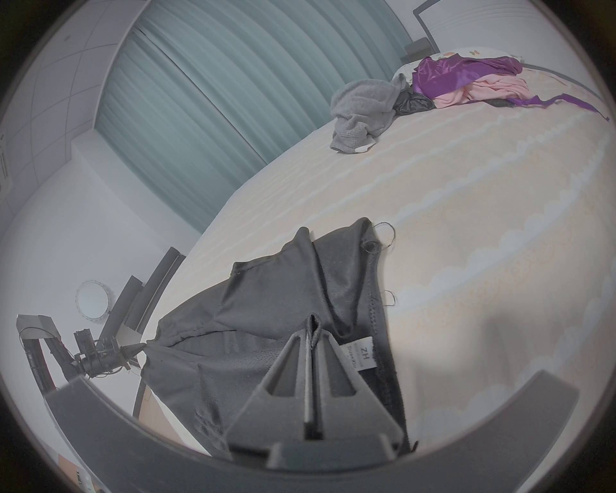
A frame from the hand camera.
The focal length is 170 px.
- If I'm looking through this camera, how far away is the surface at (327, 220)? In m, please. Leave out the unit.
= 0.21
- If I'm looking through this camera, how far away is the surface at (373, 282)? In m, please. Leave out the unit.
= 0.12
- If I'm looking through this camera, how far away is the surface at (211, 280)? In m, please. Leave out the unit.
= 0.34
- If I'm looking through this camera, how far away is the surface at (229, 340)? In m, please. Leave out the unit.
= 0.16
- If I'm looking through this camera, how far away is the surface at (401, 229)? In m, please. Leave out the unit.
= 0.14
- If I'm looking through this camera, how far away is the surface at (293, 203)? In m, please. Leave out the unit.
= 0.31
